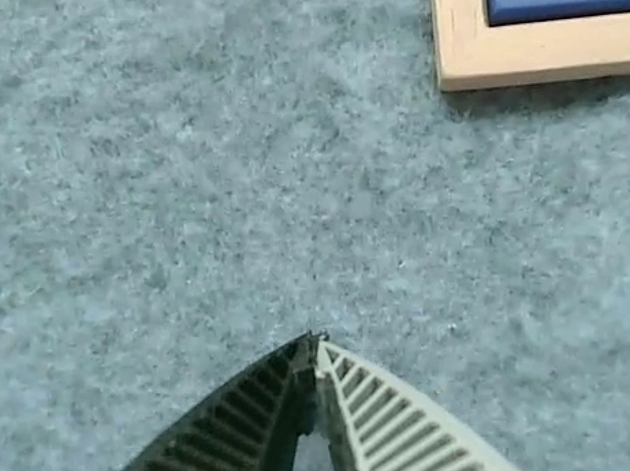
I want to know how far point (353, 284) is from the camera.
Roughly 5.2 inches.
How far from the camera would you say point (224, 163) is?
About 5.5 inches from the camera.
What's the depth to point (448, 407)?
5.0 inches or so.
